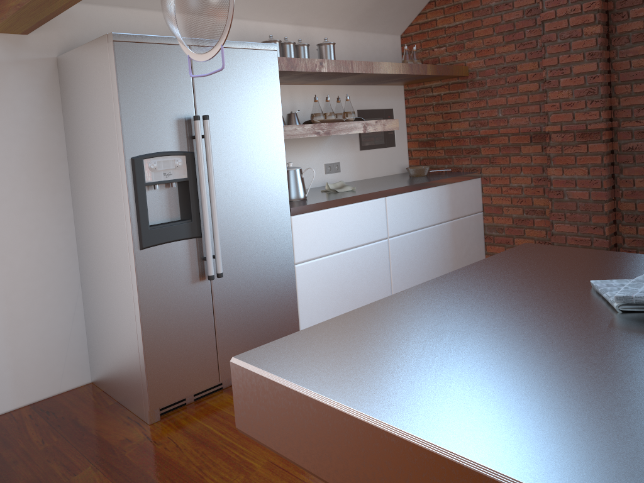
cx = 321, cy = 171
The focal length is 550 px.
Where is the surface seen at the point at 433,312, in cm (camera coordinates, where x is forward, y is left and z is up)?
(108, -22, -27)

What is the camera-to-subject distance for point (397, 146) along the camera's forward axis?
4833mm

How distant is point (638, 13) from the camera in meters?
3.49

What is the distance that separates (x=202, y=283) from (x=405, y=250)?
5.16ft

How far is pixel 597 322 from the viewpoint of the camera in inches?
37.7

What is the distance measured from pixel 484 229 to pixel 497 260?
10.4 ft

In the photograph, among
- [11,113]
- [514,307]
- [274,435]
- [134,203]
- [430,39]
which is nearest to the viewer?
[274,435]

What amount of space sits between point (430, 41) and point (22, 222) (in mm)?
3338

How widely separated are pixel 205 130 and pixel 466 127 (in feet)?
8.29

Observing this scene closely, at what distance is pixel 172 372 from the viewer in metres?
2.58

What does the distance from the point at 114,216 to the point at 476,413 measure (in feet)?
7.24

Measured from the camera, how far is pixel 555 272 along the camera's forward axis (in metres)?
1.29

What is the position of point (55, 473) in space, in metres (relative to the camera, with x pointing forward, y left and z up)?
(2.20, 1.06, -1.20)

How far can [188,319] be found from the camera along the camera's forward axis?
2.64 metres

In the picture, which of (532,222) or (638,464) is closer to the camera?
(638,464)

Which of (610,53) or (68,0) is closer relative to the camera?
(68,0)

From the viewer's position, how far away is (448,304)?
3.67 ft

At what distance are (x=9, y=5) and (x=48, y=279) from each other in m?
1.38

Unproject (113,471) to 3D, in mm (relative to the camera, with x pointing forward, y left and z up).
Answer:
(2186, 824, -1183)

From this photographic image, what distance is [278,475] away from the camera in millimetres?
2081

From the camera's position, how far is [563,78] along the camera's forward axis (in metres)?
3.75

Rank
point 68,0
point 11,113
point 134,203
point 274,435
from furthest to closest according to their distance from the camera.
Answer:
point 11,113 > point 134,203 > point 68,0 > point 274,435

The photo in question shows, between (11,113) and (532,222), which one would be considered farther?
(532,222)
